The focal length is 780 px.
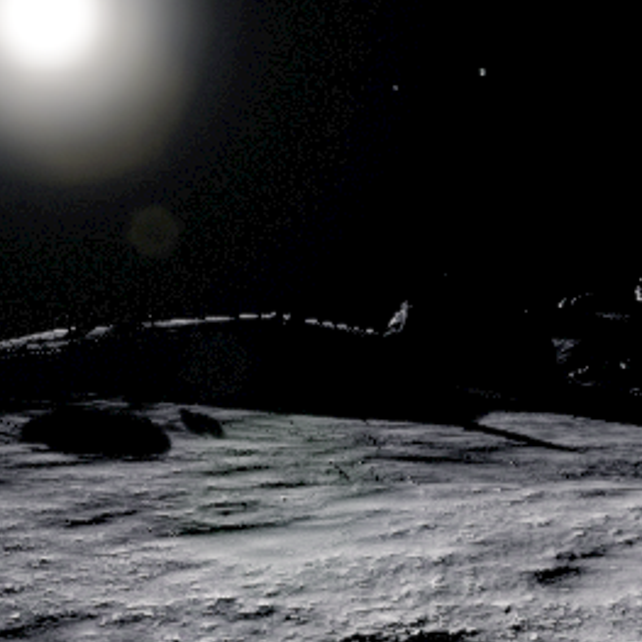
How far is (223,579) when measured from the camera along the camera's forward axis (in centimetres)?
511

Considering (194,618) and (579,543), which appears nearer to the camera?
(194,618)

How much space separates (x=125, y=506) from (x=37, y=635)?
3454 mm

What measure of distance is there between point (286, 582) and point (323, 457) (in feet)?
17.1

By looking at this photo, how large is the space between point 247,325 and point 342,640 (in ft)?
65.1

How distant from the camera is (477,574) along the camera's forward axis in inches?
193

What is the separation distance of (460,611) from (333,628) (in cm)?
67

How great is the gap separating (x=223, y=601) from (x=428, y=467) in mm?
5334

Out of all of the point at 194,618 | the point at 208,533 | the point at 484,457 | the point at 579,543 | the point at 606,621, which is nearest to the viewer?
the point at 606,621

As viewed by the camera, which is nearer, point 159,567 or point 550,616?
point 550,616

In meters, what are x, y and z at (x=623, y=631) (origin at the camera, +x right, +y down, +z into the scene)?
(1.32, 1.42, 3.94)

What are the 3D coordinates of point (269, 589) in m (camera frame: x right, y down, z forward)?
(-0.35, 1.64, 4.83)

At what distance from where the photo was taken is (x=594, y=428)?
547 inches

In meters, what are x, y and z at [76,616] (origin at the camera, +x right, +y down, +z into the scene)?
(-1.47, 1.77, 4.51)

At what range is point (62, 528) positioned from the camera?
6.80 m

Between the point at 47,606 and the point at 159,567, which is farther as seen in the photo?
the point at 159,567

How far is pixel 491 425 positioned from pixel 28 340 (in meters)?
15.6

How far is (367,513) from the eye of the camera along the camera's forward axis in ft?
22.5

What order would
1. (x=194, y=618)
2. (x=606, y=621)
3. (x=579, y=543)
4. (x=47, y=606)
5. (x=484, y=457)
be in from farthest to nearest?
(x=484, y=457)
(x=579, y=543)
(x=47, y=606)
(x=194, y=618)
(x=606, y=621)

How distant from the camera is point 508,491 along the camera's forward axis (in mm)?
7359

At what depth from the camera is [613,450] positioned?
11305 millimetres

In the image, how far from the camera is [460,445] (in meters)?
11.1

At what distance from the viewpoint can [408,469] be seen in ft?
31.2
